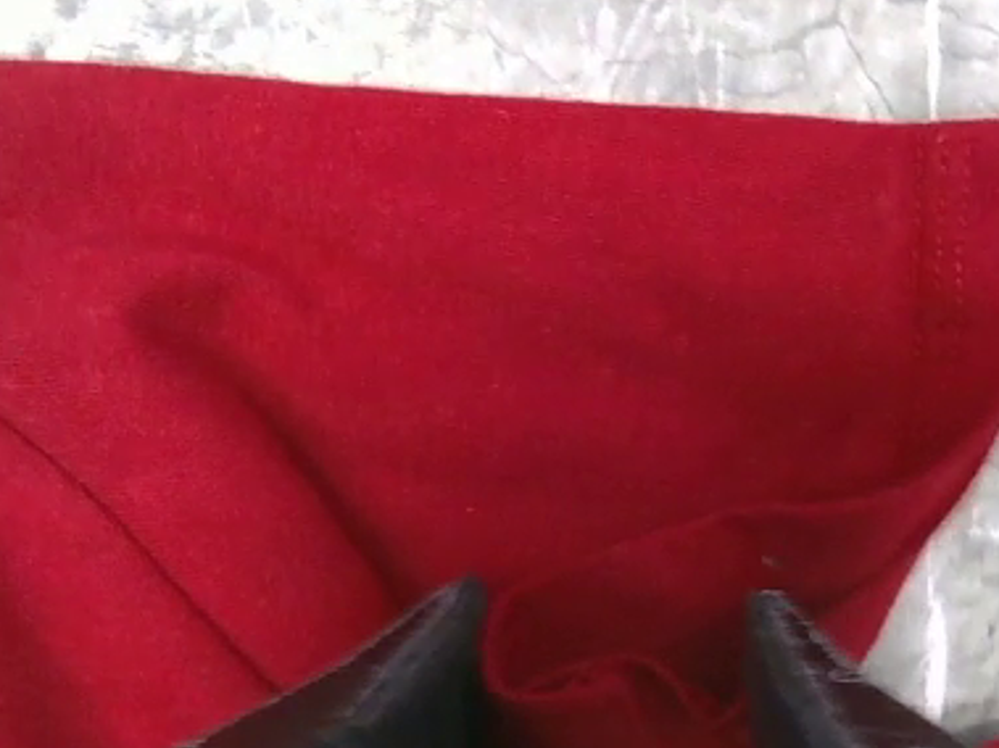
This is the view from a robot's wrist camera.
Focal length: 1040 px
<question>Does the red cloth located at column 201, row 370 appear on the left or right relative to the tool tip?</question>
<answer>left</answer>
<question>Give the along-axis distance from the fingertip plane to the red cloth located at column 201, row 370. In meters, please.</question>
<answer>0.02</answer>
